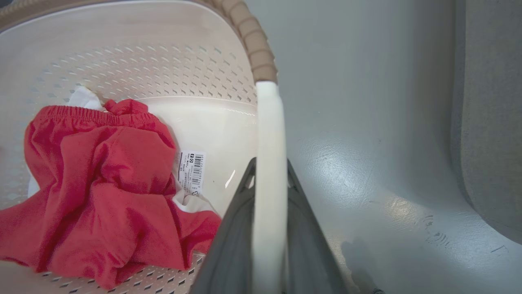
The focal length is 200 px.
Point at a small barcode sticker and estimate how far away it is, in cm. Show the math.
Location: (191, 170)
Edges: (178, 171), (203, 174)
Size in pixels = √((203 − 178)² + (174 − 171)²) = 25 px
Actual size ≈ 3.1 cm
Distance = focal length × actual size ÷ size in pixels = 200 × 3.1 ÷ 25 = 24.8 cm
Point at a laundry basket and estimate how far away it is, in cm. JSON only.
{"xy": [173, 54], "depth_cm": 17.9}
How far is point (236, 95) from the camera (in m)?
0.21
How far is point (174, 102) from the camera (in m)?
0.24
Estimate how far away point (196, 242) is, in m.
0.20
